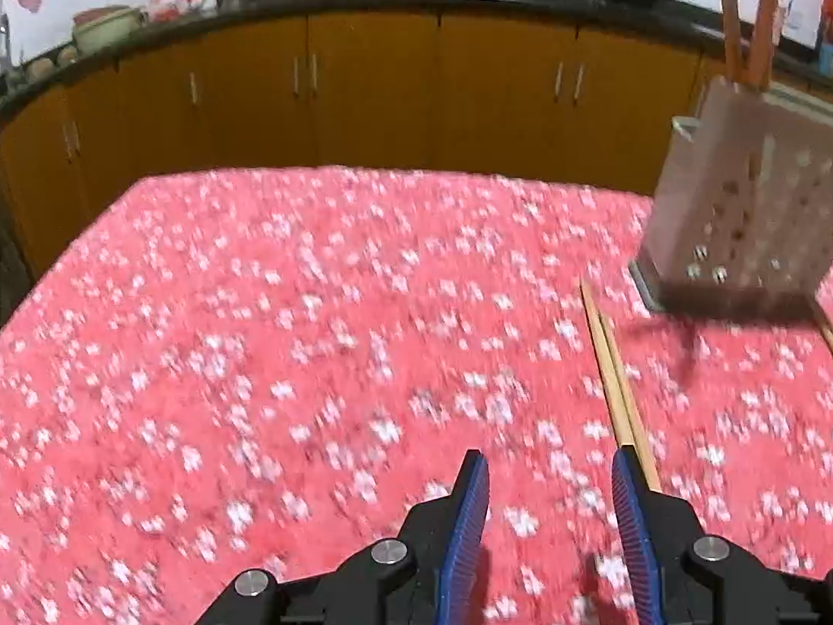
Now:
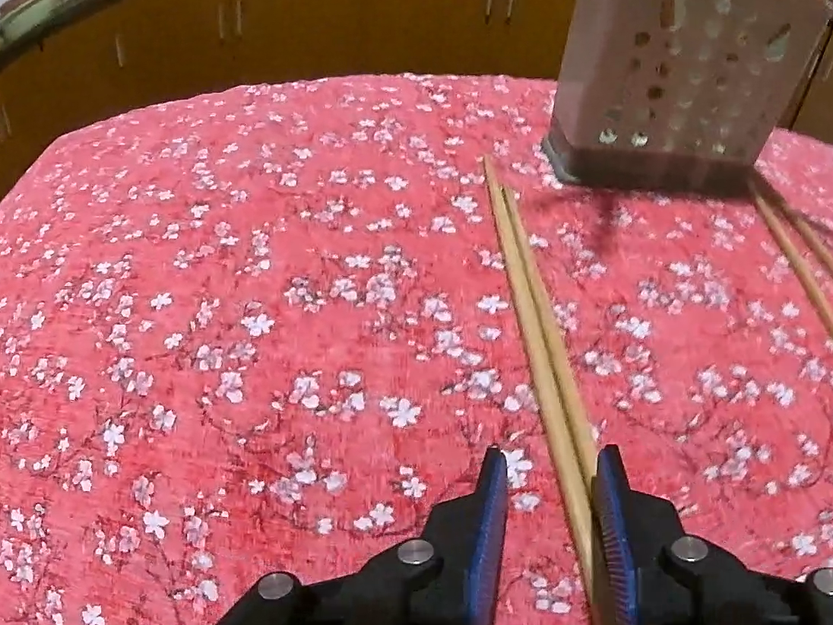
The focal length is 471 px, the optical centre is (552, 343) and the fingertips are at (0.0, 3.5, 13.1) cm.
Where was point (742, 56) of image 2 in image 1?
[814, 200]
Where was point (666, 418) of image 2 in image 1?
[734, 534]
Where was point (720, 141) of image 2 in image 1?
[788, 273]
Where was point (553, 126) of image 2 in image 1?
[642, 252]
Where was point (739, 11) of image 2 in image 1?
[816, 160]
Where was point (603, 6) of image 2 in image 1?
[700, 157]
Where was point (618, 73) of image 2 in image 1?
[707, 217]
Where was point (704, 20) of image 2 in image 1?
[786, 171]
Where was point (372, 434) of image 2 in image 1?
[499, 540]
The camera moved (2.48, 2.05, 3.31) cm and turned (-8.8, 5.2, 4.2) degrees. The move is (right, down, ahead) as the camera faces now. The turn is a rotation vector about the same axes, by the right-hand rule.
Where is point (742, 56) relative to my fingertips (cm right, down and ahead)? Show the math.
Same point in image 1: (814, 200)
Lens distortion: too large to triangulate
Estimated depth ≈ 19.6 cm
Right of the camera ≈ 9.8 cm
Down from the camera ≈ -14.8 cm
Offset = (right, down, depth) - fingertips = (9.8, -14.8, 19.6) - (0.0, 3.5, 13.1) = (9.8, -18.3, 6.5) cm
Is that point where the fingertips would close? no
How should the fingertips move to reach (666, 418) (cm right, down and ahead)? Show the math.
Same point in image 1: (734, 534)
Lens distortion: too large to triangulate
Estimated depth ≈ 16.0 cm
Right of the camera = (x - centre x) · depth / focal length = (666 - 552) · 16.0 / 471 = 3.9 cm
Down from the camera = (y - centre y) · depth / focal length = (418 - 343) · 16.0 / 471 = 2.5 cm
Offset = (right, down, depth) - fingertips = (3.9, 2.5, 16.0) - (0.0, 3.5, 13.1) = (3.9, -1.0, 2.9) cm
Is that point where the fingertips would close? no
